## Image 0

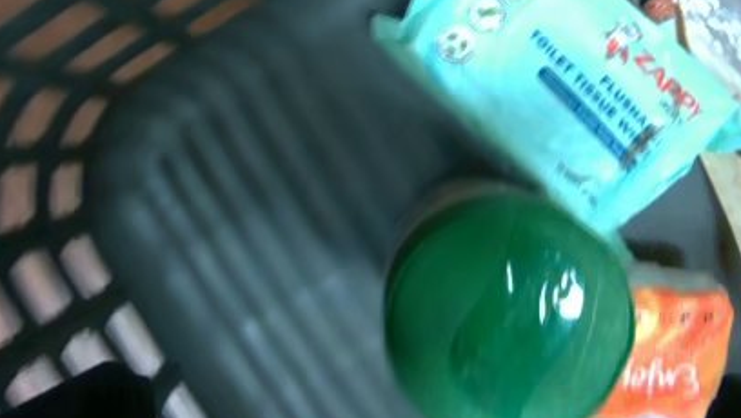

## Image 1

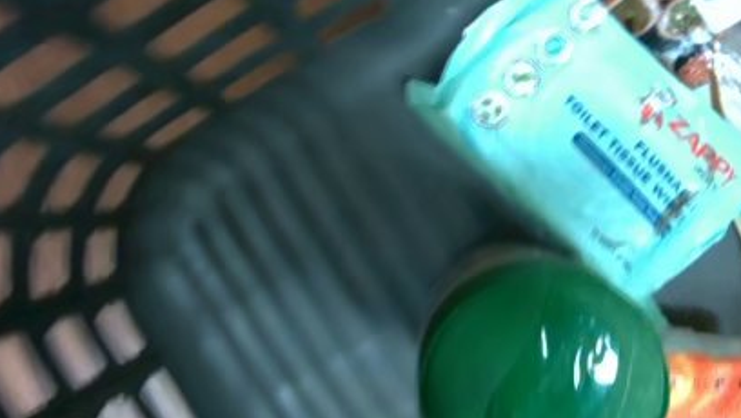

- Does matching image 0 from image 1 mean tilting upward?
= no
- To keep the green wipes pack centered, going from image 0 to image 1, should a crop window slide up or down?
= down
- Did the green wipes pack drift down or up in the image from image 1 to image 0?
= up
